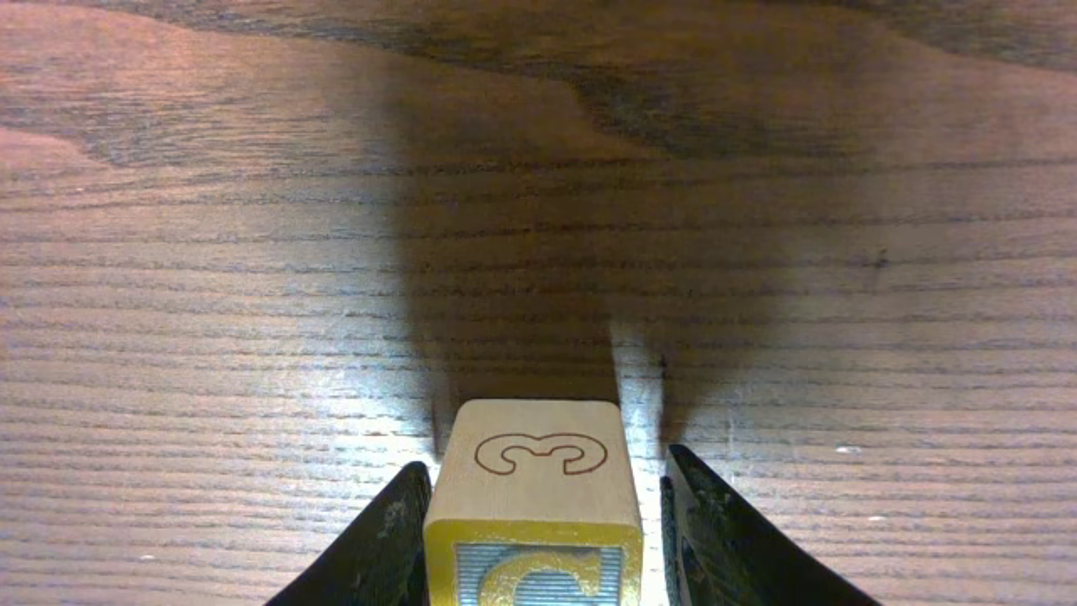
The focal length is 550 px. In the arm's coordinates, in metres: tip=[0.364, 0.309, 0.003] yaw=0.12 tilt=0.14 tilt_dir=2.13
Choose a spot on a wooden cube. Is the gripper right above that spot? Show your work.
Wooden cube: pixel (530, 489)
Where the gripper would land: (531, 500)
Error right in the picture ≈ 0.000 m
Error up in the picture ≈ 0.012 m
Picture right, in the arm's axes = (cos(yaw), sin(yaw)) = (cos(0.12), sin(0.12)) = (0.993, 0.120)
Picture up, in the arm's axes = (-sin(yaw), cos(yaw)) = (-0.120, 0.993)
Move = error right × picture right + error up × picture up = 0.000 × (0.993, 0.120) + 0.012 × (-0.120, 0.993) = (-0.001, 0.012) m
Goal = tip + move = (0.364, 0.309) + (-0.001, 0.012) = (0.363, 0.321) m
Distance to move = √((-0.001)² + 0.012²) = 0.012 m
Lined up (within 0.02 m)? 0.012 < 0.02, so yes
